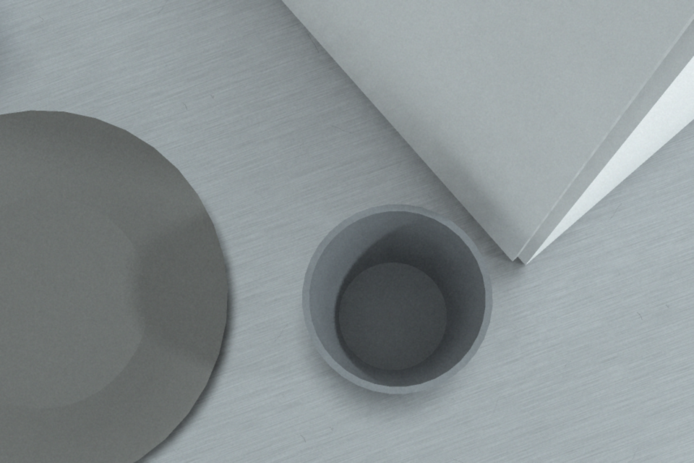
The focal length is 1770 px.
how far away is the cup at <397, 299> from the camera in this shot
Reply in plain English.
I'd estimate 0.836 m.
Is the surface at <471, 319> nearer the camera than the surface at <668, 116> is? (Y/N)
N
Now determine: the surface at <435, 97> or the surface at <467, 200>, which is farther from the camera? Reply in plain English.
The surface at <467, 200> is further.
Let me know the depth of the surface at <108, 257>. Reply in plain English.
I'd estimate 0.839 m.
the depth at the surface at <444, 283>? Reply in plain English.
I'd estimate 0.823 m.
